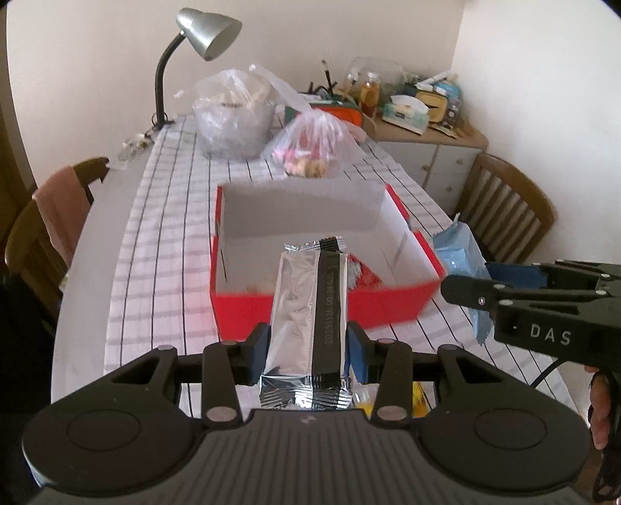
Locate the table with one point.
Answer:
[97,241]

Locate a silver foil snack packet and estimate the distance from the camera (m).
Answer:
(306, 310), 0.136 m

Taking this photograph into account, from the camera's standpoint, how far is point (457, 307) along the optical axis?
1.376 feet

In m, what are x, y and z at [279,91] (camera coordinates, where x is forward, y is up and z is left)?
(0.496, 0.323, 0.055)

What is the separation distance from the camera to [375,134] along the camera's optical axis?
0.81m

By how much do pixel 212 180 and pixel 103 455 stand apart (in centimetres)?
62.1

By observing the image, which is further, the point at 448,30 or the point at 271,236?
the point at 448,30

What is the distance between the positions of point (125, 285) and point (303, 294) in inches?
14.31

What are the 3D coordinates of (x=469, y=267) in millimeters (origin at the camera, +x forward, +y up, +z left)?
(165, -6, -103)

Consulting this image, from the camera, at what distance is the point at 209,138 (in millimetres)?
620

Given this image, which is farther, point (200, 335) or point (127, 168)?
point (127, 168)

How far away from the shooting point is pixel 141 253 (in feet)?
1.40

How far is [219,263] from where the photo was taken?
1.091 feet

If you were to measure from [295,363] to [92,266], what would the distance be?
454 millimetres

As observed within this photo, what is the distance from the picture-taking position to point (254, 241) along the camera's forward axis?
475 millimetres

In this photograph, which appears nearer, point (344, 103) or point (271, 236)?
point (271, 236)

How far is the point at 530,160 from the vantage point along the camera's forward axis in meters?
0.81

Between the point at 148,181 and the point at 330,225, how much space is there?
419 mm

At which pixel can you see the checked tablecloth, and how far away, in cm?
(163, 241), 45.3 cm

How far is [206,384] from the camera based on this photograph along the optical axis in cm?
7.1
